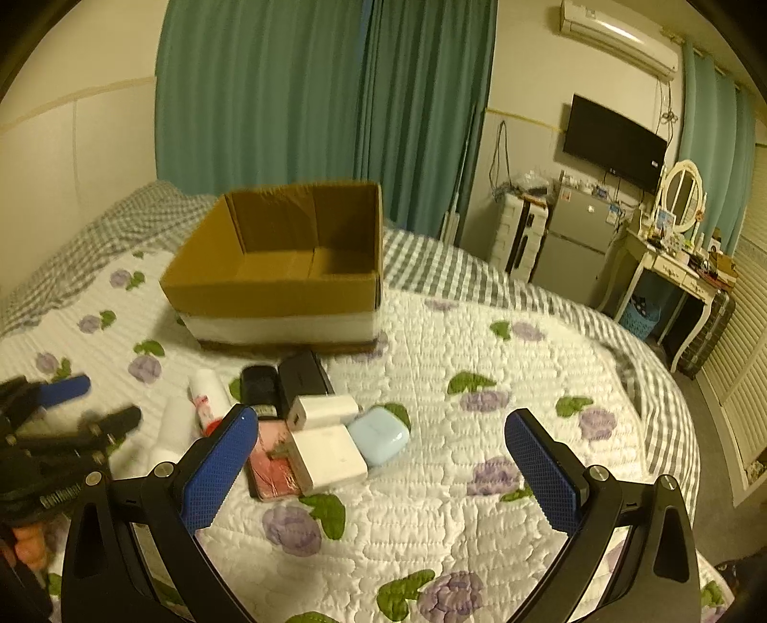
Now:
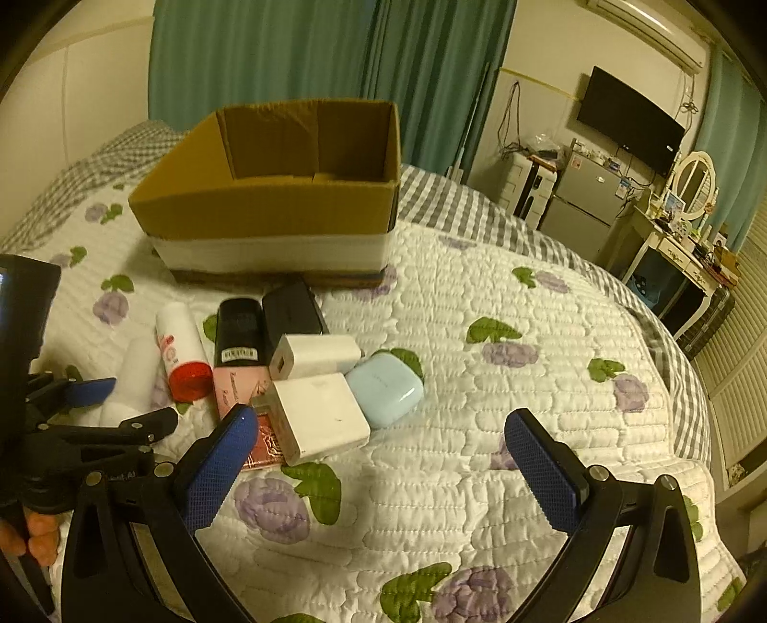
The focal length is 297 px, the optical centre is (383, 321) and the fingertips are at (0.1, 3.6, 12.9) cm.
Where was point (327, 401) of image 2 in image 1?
[333, 446]
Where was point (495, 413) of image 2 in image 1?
[467, 451]
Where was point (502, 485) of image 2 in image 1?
[476, 507]
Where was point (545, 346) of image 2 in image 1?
[517, 391]
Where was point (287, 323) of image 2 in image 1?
[299, 386]
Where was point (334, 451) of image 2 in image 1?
[340, 484]
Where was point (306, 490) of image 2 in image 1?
[318, 514]
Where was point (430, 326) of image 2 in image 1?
[416, 382]
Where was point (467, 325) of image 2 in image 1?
[448, 379]
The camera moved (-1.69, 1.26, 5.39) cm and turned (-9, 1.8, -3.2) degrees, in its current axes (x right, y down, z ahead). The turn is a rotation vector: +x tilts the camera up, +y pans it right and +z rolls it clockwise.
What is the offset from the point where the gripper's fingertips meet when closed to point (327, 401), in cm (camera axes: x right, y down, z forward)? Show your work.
In image 1: (333, 446)
Lens distortion: small
Without the rotation = (333, 446) rotated by (9, -1.8, 3.2) degrees = (321, 392)
Parallax in y = 392 - 401 = -9 px, too small to triangulate
Estimated depth ≈ 17.1 cm
Right of the camera ≈ -3.3 cm
Down from the camera ≈ 4.8 cm
Offset = (right, down, depth) - fingertips = (-3.3, 4.8, 17.1) - (0.1, 3.6, 12.9) = (-3.4, 1.2, 4.2) cm
Between the fingers? no
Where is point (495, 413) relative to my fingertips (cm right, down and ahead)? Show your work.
In image 1: (467, 451)
Lens distortion: significant, but it mostly cancels in the depth
Without the rotation = (467, 451) rotated by (9, -1.8, 3.2) degrees = (447, 402)
Parallax in x = 447 - 495 = -48 px
Pixels from centre = 447 - 383 = 64 px
Depth = (focal length × move right - pixels from centre × move ahead) / parallax = (297 × (-1.69) - 64 × 5.39) / (-48) = (-501.93 - 344.96) / (-48) = -846.89 / (-48) = 17.6 cm
Right of the camera ≈ 7.3 cm
Down from the camera ≈ 6.0 cm
Offset = (right, down, depth) - fingertips = (7.3, 6.0, 17.6) - (0.1, 3.6, 12.9) = (7.2, 2.4, 4.7) cm
Between the fingers? no
